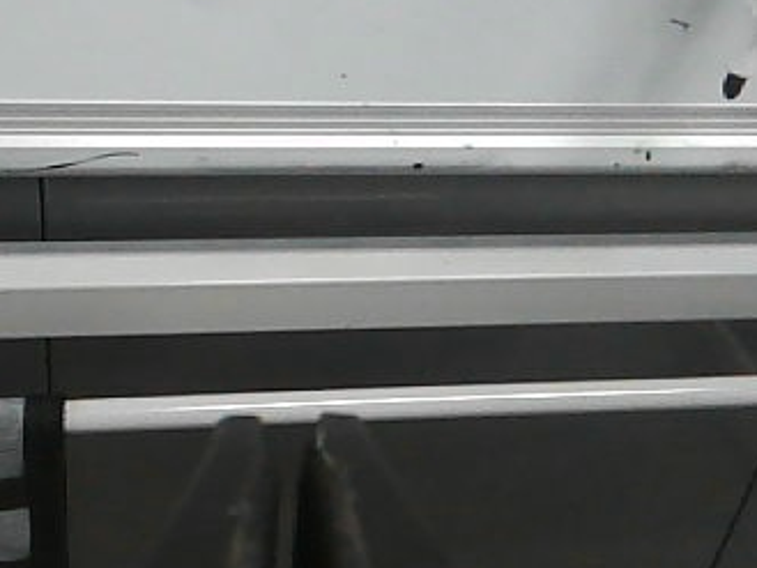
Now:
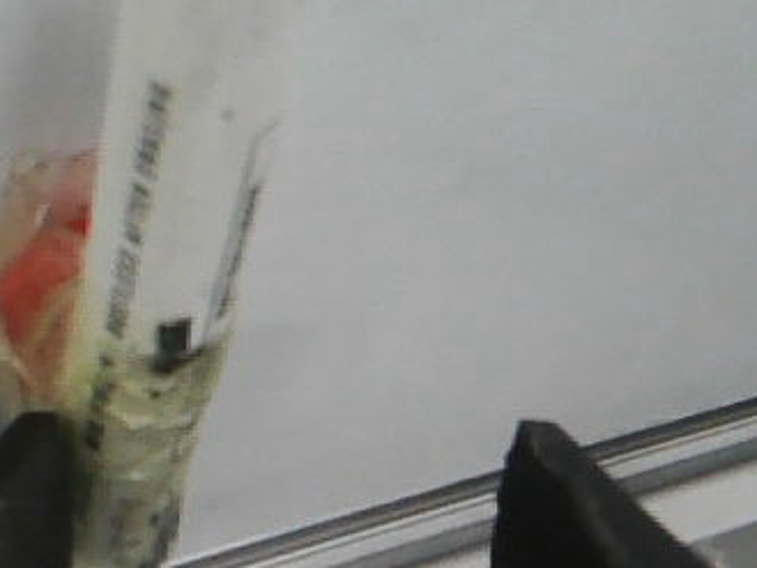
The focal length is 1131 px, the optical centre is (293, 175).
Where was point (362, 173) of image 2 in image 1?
out of view
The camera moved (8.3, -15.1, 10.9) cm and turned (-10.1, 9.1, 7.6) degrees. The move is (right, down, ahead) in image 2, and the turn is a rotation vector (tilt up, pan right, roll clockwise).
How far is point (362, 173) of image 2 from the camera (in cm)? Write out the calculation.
Same point in image 1: out of view, so can't triangulate
Estimated depth ≈ 14.4 cm
